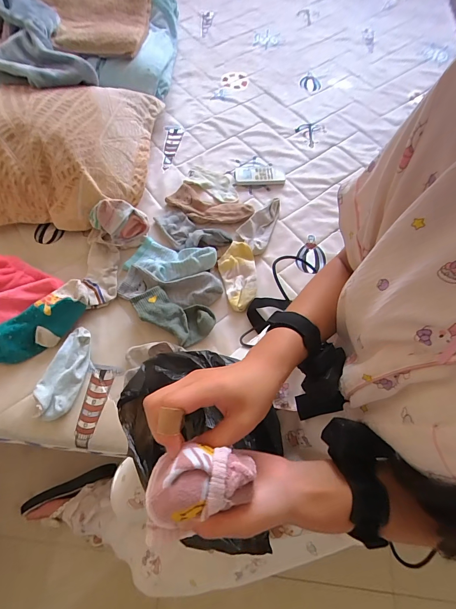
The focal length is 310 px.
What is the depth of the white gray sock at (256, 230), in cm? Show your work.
Endpoints: (279, 199), (245, 243)
Physical size ≈ 13.1 cm
Size in pixels = √((279 − 245)² + (243 − 199)²) = 56 px
Depth = focal length × physical size ÷ size in pixels = 310 × 13.1 ÷ 56 = 72.5 cm
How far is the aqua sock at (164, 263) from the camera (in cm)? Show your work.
Endpoints: (132, 256), (211, 269)
Physical size ≈ 17.4 cm
Size in pixels = √((211 − 132)² + (269 − 256)²) = 80 px
Depth = focal length × physical size ÷ size in pixels = 310 × 17.4 ÷ 80 = 67.4 cm
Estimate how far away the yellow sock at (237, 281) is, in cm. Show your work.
Endpoints: (230, 245), (248, 305)
Physical size ≈ 13.6 cm
Size in pixels = √((248 − 230)² + (305 − 245)²) = 63 px
Depth = focal length × physical size ÷ size in pixels = 310 × 13.6 ÷ 63 = 66.9 cm
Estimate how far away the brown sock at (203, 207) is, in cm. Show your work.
Endpoints: (170, 195), (244, 222)
Physical size ≈ 19.1 cm
Size in pixels = √((244 − 170)² + (222 − 195)²) = 79 px
Depth = focal length × physical size ÷ size in pixels = 310 × 19.1 ÷ 79 = 74.9 cm
